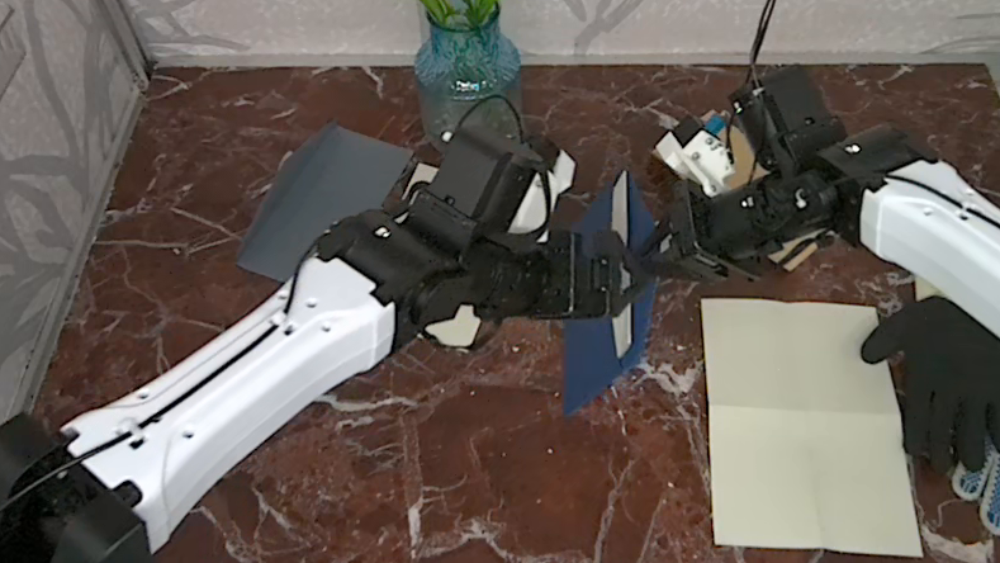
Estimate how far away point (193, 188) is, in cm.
110.6
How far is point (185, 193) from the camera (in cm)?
110.2
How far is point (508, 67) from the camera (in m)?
1.07
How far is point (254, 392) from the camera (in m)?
0.49
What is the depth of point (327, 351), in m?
0.52
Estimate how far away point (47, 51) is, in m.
1.07
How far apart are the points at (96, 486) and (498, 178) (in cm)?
29.7
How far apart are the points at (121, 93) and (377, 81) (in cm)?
34.6
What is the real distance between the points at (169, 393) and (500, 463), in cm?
48.5
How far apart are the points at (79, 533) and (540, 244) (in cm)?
38.5
